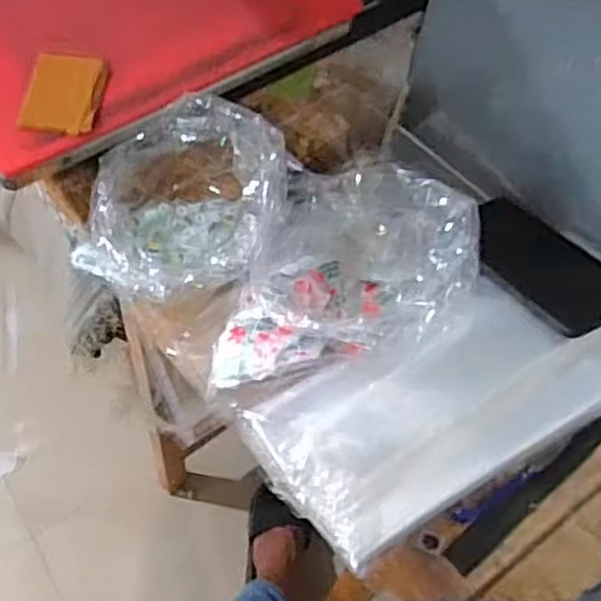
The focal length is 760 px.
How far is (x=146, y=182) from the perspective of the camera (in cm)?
73.4

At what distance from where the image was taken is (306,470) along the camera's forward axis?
0.585 metres

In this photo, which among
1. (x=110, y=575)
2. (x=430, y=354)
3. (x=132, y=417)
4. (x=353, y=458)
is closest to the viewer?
(x=353, y=458)

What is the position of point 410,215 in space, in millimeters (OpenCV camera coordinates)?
(95, -74, 714)

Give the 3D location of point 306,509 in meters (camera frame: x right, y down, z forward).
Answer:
(0.004, 0.158, 0.571)

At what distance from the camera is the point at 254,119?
2.281 feet

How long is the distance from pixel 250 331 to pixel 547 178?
30.8cm

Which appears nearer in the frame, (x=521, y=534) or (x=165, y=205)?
(x=521, y=534)

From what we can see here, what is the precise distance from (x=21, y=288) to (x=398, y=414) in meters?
1.107

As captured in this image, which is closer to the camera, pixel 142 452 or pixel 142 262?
pixel 142 262

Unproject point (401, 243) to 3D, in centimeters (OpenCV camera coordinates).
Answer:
(8.7, -4.9, 71.3)

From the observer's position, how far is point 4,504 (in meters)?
1.320

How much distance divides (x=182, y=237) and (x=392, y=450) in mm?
274

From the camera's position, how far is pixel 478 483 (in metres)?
0.613

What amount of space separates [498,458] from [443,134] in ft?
1.174

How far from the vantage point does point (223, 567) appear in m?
1.264

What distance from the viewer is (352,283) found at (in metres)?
0.699

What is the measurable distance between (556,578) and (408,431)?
0.485 feet

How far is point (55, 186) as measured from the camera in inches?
29.74

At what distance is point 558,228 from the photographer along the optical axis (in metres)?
0.752

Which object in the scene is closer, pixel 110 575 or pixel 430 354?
pixel 430 354

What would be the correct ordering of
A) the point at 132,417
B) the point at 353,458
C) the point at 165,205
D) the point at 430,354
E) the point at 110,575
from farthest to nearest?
the point at 132,417 → the point at 110,575 → the point at 165,205 → the point at 430,354 → the point at 353,458

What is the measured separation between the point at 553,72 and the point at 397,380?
28.8 centimetres
